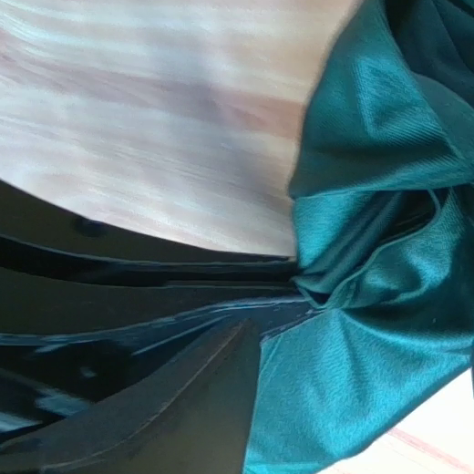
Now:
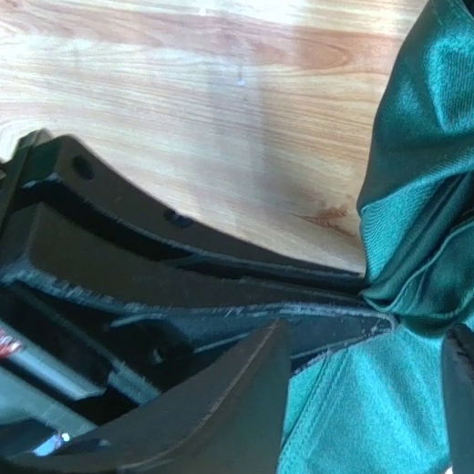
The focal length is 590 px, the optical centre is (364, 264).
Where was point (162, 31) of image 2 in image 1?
[148, 93]
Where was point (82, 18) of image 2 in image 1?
[72, 76]
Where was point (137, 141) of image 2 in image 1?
[134, 191]
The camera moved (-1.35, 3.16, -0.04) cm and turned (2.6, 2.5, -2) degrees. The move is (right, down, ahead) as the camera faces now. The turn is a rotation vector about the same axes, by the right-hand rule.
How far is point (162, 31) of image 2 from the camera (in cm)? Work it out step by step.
Same point in image 1: (148, 93)
Lens distortion: small
Without the rotation = (148, 93) rotated by (-2.6, -2.5, 2) degrees = (127, 111)
Shift in y = 111 − 31 = 80 px
Pixels from centre = 111 − 264 = -153 px
Depth = (focal length × move down − pixels from centre × move ahead) ÷ shift = (590 × 3.16 − (-153) × (-0.04)) ÷ 80 = (1864.4 − 6.12) ÷ 80 = 1858.28 ÷ 80 = 23.2 cm
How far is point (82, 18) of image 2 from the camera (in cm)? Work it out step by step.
Same point in image 1: (72, 76)
Lens distortion: small
Without the rotation = (72, 76) rotated by (-2.6, -2.5, 2) degrees = (50, 91)
Shift in y = 91 − 18 = 73 px
Pixels from centre = 91 − 264 = -173 px
Depth = (focal length × move down − pixels from centre × move ahead) ÷ shift = (590 × 3.16 − (-173) × (-0.04)) ÷ 73 = (1864.4 − 6.92) ÷ 73 = 1857.48 ÷ 73 = 25.4 cm
